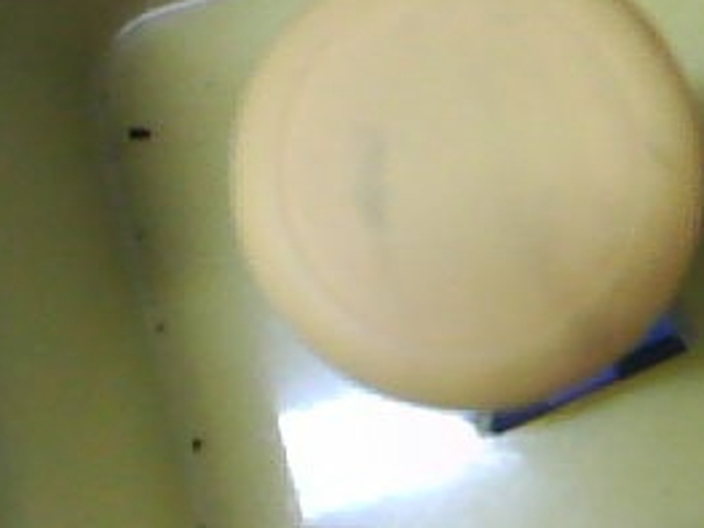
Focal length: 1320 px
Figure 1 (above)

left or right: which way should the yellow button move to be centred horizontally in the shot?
left
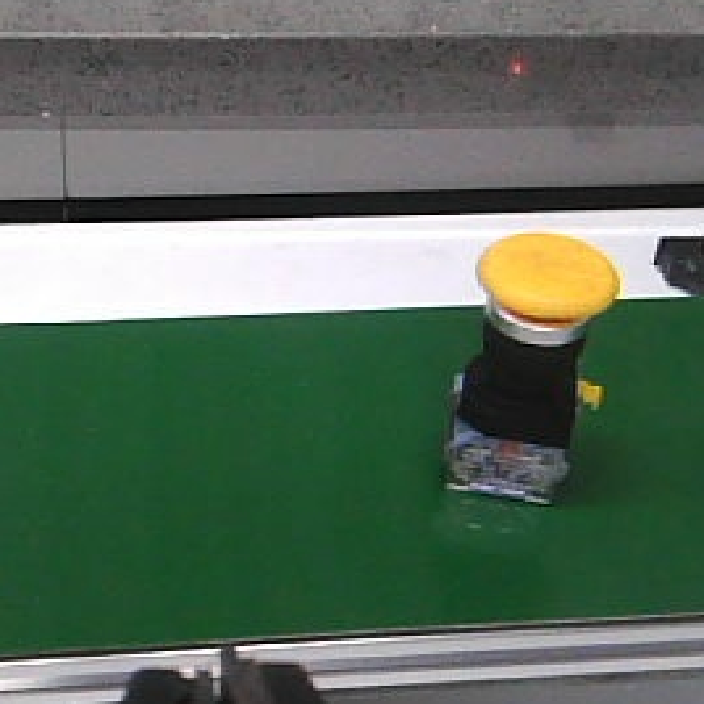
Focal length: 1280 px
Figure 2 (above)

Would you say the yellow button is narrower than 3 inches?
Yes.
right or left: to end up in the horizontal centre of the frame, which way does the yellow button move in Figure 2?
left
